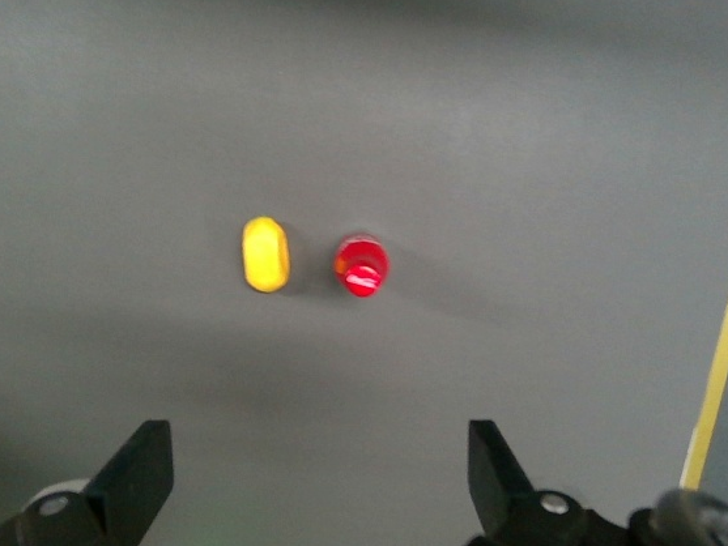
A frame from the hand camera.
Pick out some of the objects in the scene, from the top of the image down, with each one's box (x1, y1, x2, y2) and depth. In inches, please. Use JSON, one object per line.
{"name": "yellow oval object", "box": [242, 217, 290, 293], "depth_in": 20.9}
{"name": "red bottle", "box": [335, 234, 389, 298], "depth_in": 15.8}

